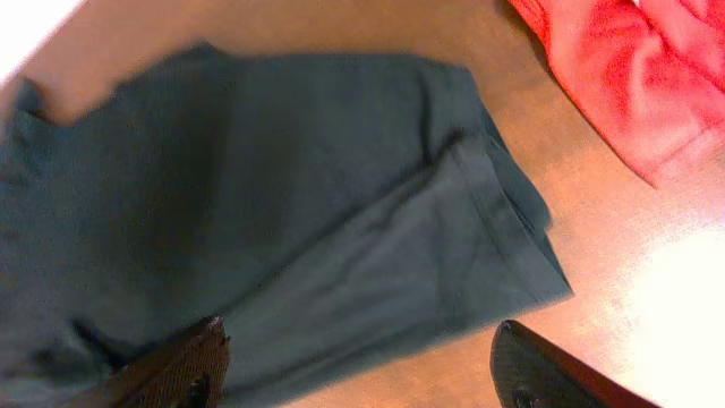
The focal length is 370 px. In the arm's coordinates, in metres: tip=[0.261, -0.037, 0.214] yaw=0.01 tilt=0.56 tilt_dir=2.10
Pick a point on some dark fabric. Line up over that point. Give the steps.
Dark fabric: at (292, 193)
Going straight down, the gripper lands at: (439, 257)
Gap right in the picture ≈ -0.136 m
Gap up in the picture ≈ 0.056 m
Picture right, in the arm's axes = (cos(yaw), sin(yaw)) = (cos(0.01), sin(0.01)) = (1.000, 0.010)
Picture up, in the arm's axes = (-sin(yaw), cos(yaw)) = (-0.010, 1.000)
Move = gap right · picture right + gap up · picture up = -0.136 · (1.000, 0.010) + 0.056 · (-0.010, 1.000) = (-0.137, 0.055) m
Target = tip + move = (0.261, -0.037) + (-0.137, 0.055) = (0.124, 0.018) m
Distance to move = √((-0.137)² + 0.055²) = 0.148 m
Lined up before moving (within 0.02 m)? 0.148 ≥ 0.02, so no
